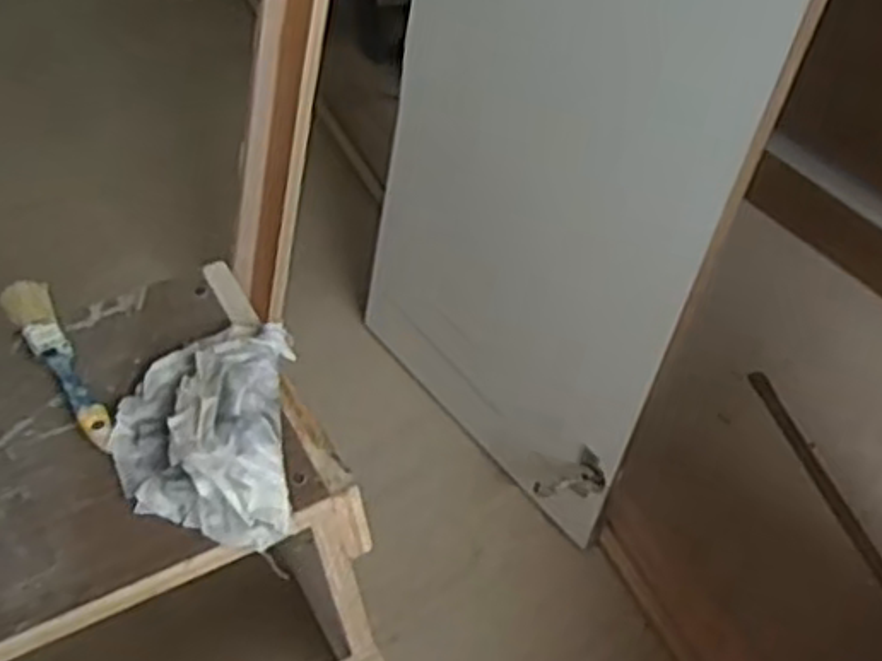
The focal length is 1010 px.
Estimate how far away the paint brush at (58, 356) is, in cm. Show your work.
Edges: (18, 281), (104, 452)
Real size across the view ≈ 13.4 cm
Size in the image = √((104 - 18)² + (452 - 281)²) = 191 px
Depth = focal length × real size / size in the image = 1010 × 13.4 / 191 = 70.9 cm
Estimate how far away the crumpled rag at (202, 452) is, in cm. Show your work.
Edges: (234, 325), (234, 548)
Real size across the view ≈ 14.9 cm
Size in the image = 548 - 325 = 223 px
Depth = focal length × real size / size in the image = 1010 × 14.9 / 223 = 67.5 cm
